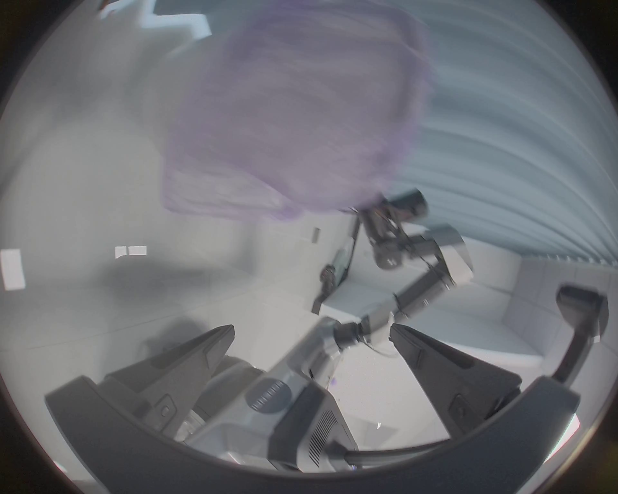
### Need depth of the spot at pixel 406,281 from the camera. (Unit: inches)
88.7 inches.

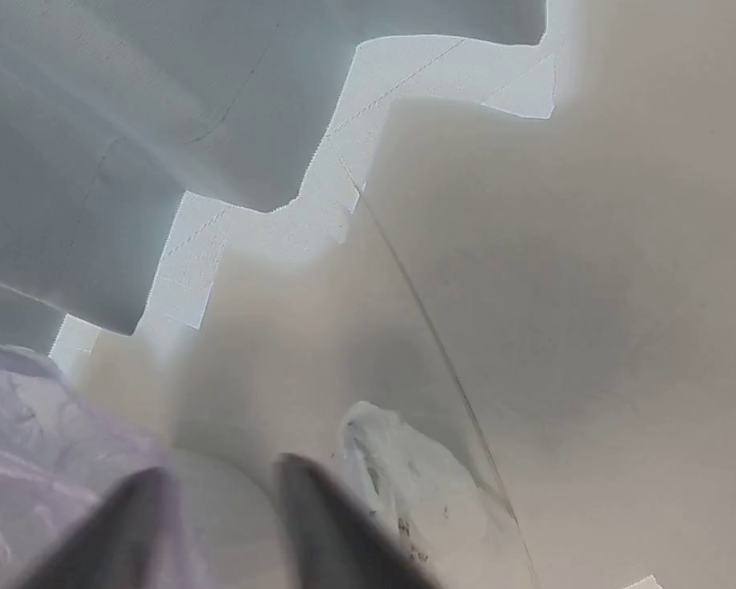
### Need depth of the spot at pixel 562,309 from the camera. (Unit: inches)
9.3 inches.

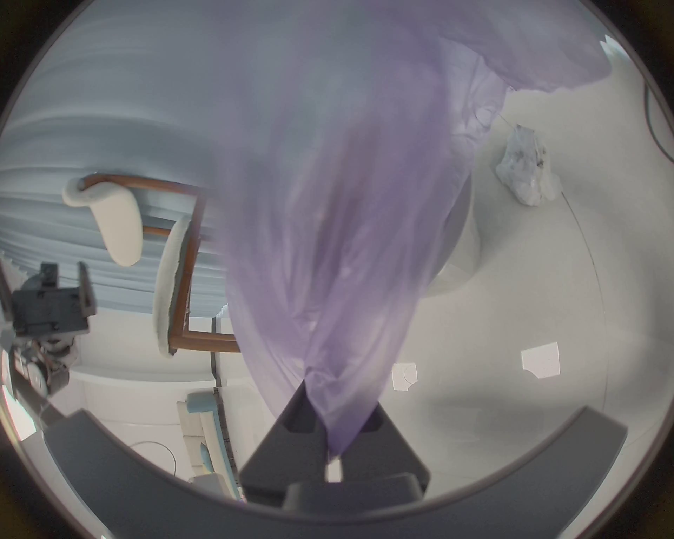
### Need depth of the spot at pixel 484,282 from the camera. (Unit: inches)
9.8 inches.

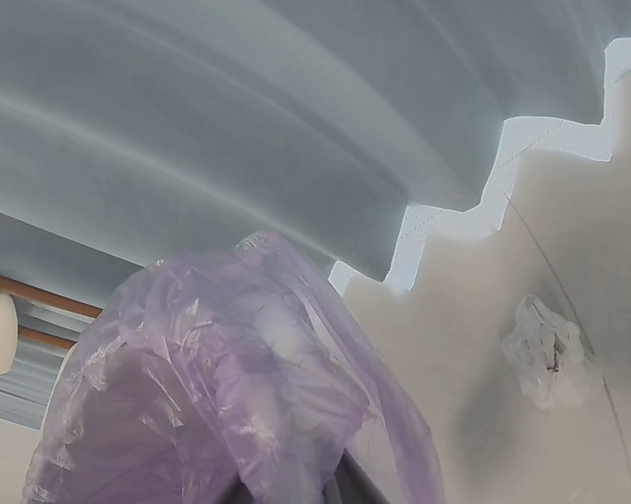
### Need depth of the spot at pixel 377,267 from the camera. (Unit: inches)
18.8 inches.

